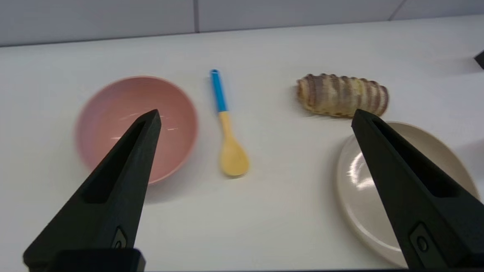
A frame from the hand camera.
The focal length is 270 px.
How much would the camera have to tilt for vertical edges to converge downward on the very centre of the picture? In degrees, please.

25

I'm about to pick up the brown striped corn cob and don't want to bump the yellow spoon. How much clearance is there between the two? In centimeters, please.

11.6

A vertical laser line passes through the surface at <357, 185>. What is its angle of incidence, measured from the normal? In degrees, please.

9

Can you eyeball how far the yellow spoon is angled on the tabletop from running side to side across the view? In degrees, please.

71

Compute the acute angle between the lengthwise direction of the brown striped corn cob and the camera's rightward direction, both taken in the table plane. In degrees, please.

1

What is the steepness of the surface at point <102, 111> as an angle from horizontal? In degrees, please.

62

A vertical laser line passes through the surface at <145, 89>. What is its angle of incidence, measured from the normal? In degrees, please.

69

